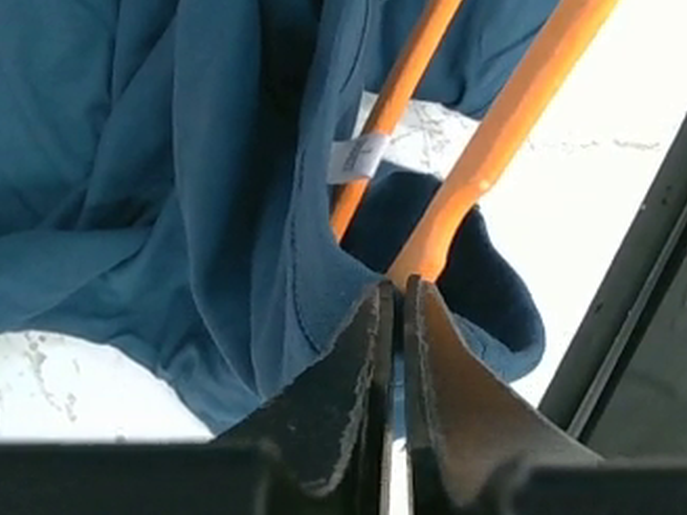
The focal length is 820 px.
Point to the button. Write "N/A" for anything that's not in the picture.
N/A
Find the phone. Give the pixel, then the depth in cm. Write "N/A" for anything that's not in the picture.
N/A
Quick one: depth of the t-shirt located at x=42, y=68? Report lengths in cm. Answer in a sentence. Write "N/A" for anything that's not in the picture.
Its depth is about 35.1 centimetres.
